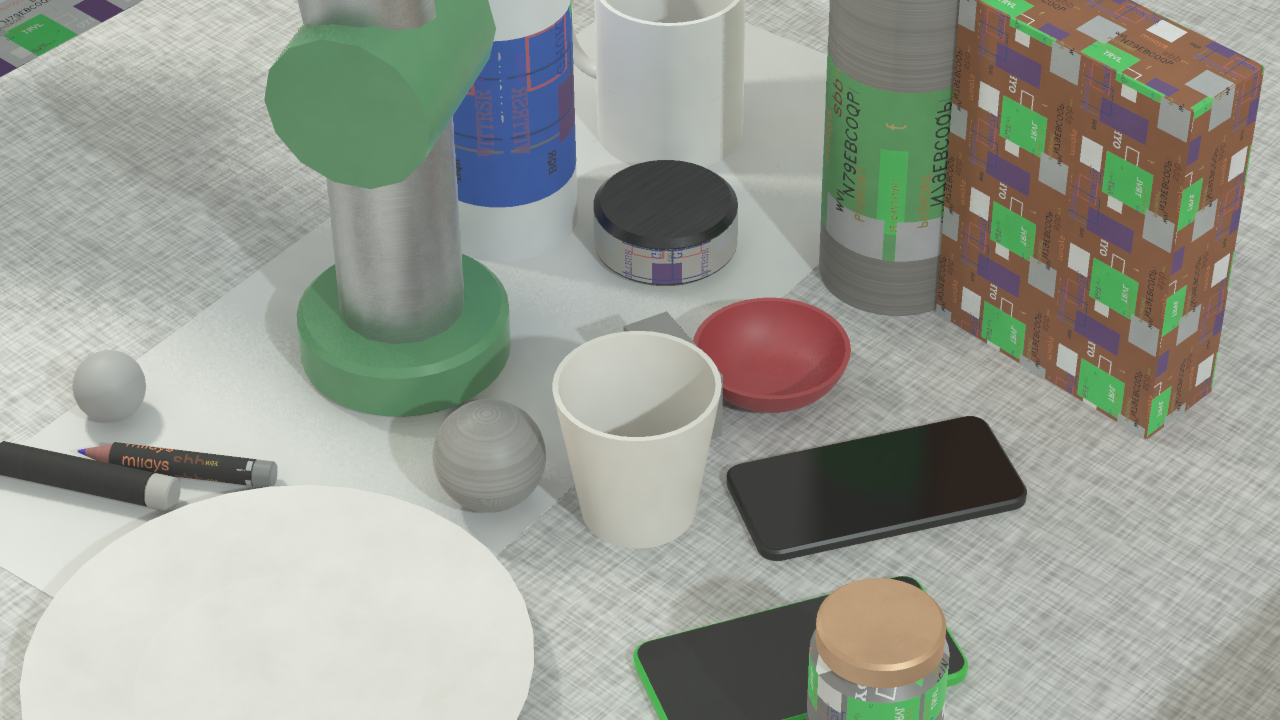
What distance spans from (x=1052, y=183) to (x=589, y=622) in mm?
339

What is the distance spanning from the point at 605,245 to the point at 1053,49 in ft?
1.03

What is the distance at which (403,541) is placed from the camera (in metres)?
1.43

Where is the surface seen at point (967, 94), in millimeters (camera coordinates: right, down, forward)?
(176, -142, 1479)

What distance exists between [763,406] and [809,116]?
30.4 cm

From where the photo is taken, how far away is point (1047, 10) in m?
1.43

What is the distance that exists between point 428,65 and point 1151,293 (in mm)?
395

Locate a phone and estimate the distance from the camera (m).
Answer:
(874,488), 1.463 m

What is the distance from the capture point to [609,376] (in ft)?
4.75

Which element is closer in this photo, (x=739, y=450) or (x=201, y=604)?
(x=201, y=604)

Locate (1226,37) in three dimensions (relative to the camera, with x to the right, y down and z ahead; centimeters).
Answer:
(38.3, -21.1, 180.2)

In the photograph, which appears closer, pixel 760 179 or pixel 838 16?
pixel 838 16

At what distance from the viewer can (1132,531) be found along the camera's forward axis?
144.7 centimetres

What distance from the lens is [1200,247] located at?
4.713ft

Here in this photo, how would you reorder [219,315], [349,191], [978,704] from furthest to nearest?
[219,315] → [349,191] → [978,704]

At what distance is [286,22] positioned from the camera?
1826 mm

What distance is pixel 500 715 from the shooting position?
52.39 inches

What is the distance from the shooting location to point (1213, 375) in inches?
59.96
